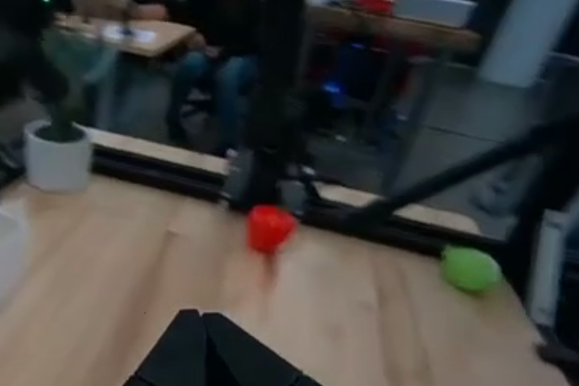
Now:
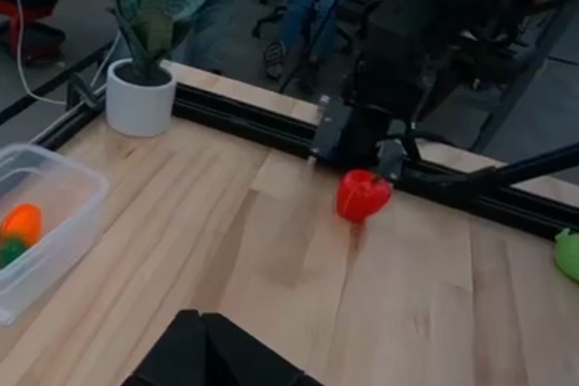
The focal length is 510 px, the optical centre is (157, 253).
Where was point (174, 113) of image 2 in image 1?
[94, 170]
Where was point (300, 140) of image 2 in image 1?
[211, 186]
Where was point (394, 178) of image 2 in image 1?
[299, 214]
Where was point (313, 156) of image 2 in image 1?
[224, 199]
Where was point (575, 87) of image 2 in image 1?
[453, 150]
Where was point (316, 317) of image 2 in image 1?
hidden
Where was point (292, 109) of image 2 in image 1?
[203, 162]
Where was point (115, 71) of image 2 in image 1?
[34, 133]
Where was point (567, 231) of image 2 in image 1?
[448, 247]
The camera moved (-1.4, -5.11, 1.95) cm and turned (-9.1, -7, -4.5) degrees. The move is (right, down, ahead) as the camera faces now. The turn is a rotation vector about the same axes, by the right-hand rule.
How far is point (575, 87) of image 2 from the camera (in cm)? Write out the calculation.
In image 1: (453, 150)
Lens distortion: too large to triangulate
Estimated depth ~ 349.2 cm
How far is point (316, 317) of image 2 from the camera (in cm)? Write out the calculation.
In image 1: hidden, so can't triangulate
Estimated depth ~ 51.0 cm
